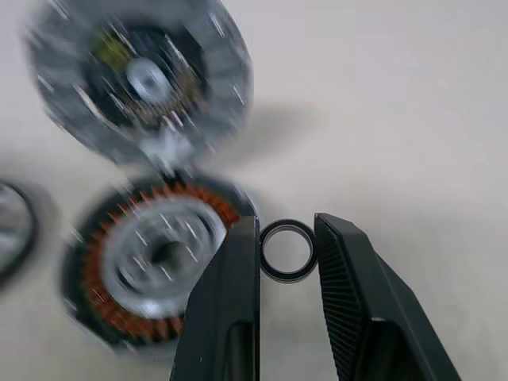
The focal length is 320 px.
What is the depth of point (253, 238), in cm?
7.9
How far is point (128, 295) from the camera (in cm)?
13.5
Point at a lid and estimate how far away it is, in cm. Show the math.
Position in the image: (147, 82)
Edges: (37, 85), (249, 85)
Size in pixels = 249 − 37 = 212 px
True size ≈ 9.5 cm
Distance = focal length × true size / size in pixels = 320 × 9.5 / 212 = 14.3 cm
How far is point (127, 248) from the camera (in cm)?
14.9
